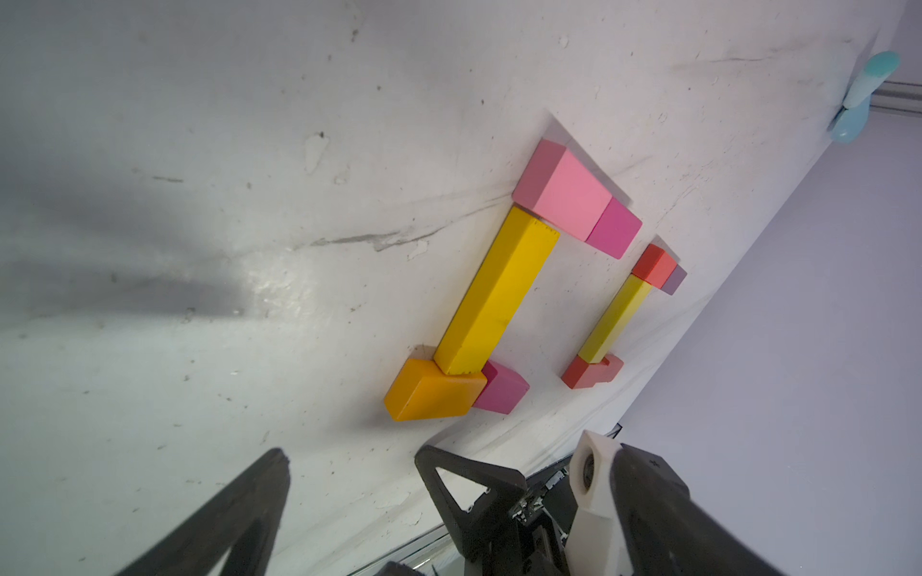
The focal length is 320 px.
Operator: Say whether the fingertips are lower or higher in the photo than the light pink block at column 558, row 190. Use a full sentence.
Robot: In the photo, the fingertips appear lower than the light pink block at column 558, row 190.
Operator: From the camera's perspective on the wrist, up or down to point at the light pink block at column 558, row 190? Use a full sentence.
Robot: Aiming the end effector at the light pink block at column 558, row 190 requires, in the camera image, a move up.
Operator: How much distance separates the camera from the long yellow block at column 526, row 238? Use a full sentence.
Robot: The camera is separated from the long yellow block at column 526, row 238 by 156mm.
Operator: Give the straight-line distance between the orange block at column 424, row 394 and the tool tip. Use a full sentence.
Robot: Distance from the claw tips to the orange block at column 424, row 394 is estimated at 80mm.
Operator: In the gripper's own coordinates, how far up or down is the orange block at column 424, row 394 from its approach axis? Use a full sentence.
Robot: In the tool frame, the vertical correction needed to align with the orange block at column 424, row 394 is 40mm down.
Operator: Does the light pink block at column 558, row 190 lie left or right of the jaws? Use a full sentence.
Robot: Relative to the end effector, the light pink block at column 558, row 190 falls on the right.
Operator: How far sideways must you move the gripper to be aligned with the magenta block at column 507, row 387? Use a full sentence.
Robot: Taken left-right from the claw, the magenta block at column 507, row 387 is located 39mm right.
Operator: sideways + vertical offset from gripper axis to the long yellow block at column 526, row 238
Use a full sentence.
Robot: In the wrist camera view, aligning the jaws with the long yellow block at column 526, row 238 takes a move of 35mm right and 36mm up.
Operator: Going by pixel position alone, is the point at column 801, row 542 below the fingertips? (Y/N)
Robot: Y.
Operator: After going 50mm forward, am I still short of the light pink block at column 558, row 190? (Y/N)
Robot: Y.
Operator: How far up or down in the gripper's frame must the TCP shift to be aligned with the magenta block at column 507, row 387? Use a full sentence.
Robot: For the arm to point straight at the magenta block at column 507, row 387, its up/down shift in the gripper's frame is 77mm down.
